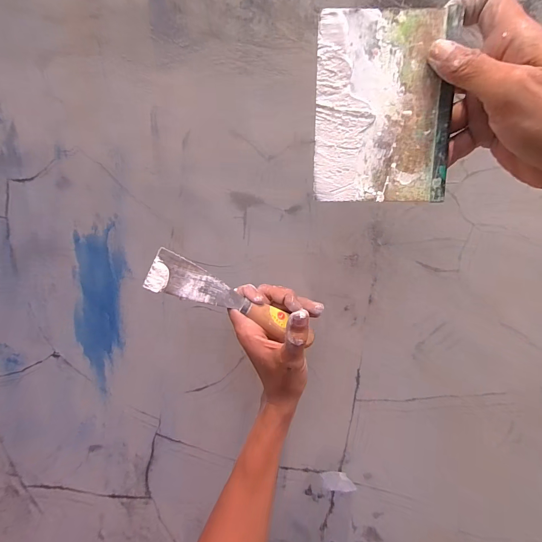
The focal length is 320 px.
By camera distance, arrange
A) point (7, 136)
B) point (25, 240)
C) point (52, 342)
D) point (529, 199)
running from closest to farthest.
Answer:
1. point (529, 199)
2. point (7, 136)
3. point (25, 240)
4. point (52, 342)

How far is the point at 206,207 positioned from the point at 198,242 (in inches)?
1.62

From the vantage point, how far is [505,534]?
457 millimetres

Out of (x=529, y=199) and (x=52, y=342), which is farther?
(x=52, y=342)

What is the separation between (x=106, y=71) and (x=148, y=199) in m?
0.13

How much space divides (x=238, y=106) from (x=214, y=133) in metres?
0.04

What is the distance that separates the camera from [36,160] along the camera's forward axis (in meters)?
0.36

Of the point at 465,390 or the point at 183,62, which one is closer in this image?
the point at 183,62

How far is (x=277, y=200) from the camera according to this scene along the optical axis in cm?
34.4

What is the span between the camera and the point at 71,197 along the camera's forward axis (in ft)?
1.22

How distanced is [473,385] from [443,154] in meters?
0.30

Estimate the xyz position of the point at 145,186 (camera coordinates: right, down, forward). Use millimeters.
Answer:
(-140, -95, 360)

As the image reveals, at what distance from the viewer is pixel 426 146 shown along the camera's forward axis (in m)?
0.22

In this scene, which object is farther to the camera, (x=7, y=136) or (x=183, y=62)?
(x=7, y=136)

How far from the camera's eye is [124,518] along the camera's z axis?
557 mm

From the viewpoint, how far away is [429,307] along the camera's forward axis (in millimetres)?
359

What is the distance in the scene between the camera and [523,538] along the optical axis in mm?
457

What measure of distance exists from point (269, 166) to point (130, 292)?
0.23m

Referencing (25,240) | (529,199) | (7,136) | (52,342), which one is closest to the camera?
(529,199)

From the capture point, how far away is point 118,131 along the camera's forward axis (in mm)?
340

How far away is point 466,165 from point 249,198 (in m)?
0.21

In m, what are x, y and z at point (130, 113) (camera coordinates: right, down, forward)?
(-0.144, -0.161, 0.330)

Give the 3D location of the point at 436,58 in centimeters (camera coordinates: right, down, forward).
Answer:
(10.3, -13.2, 20.0)
